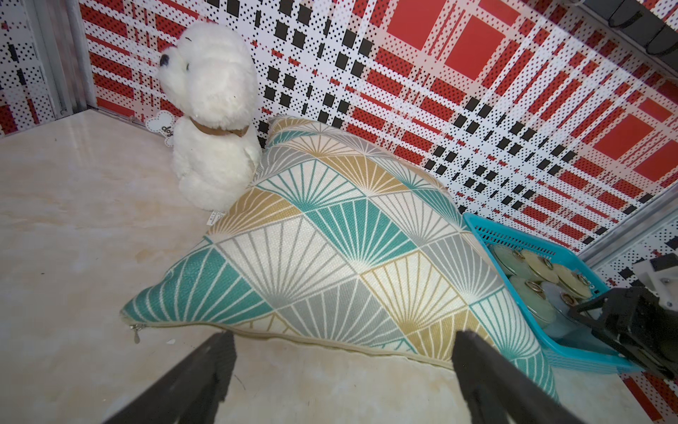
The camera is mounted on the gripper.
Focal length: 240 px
How far in the gripper's pointing direction does the cushion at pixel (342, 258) lie beyond the fingertips? Reply in plain English.
=> About 4.3 inches.
